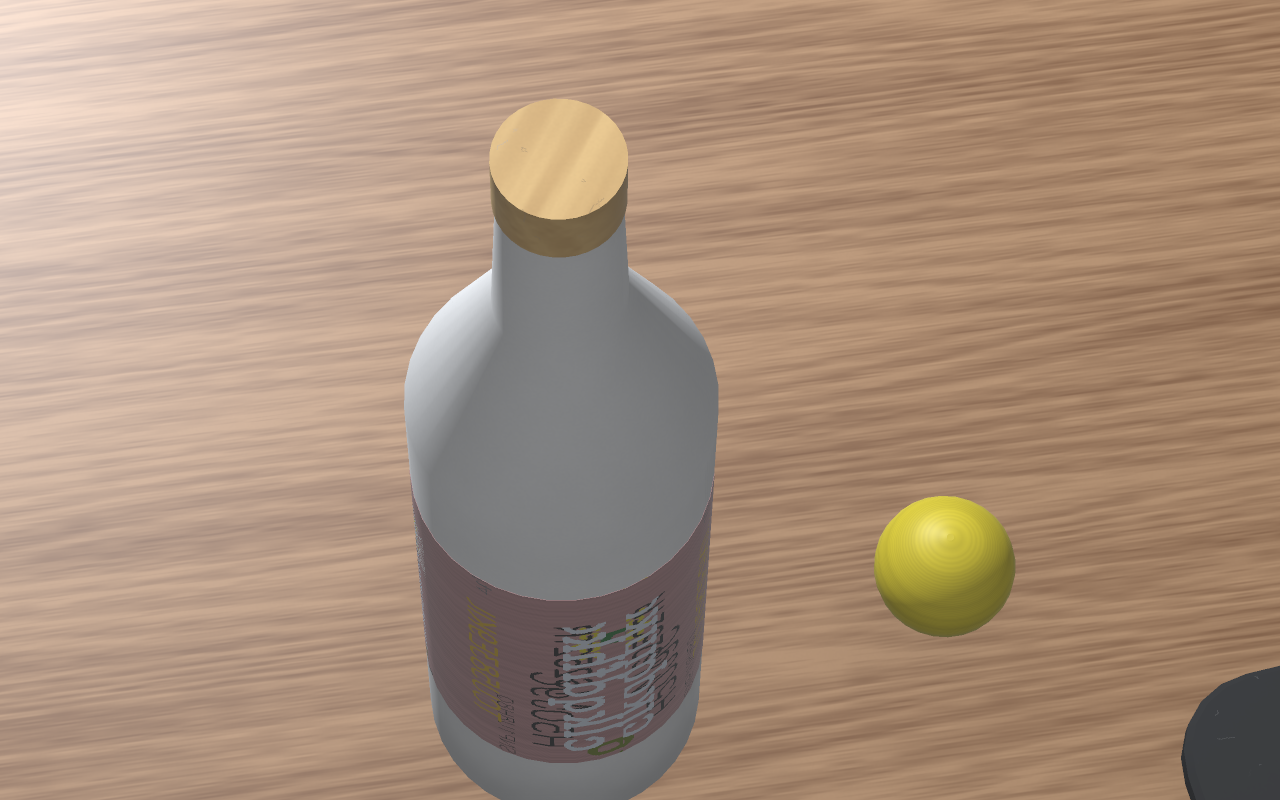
(1) If I'm looking through this camera, how far away is the ball at <944, 566> (cm)? Reply in plain English.
Solution: It's about 110.2 cm away.
(2) Can you estimate how far the bottle at <562, 484> is from the point at <539, 755> (cm)? Reply in plain English.
Solution: Just about 15.8 cm.
(3) Work out how far the point at <562, 134> is from the camera's viewpoint. Report lengths in cm. Reply in plain English.
Solution: Close to 85.8 cm.
(4) Camera-to-point at <539, 755> range (cm)? Reply in plain English.
Solution: Maybe 106.9 cm.
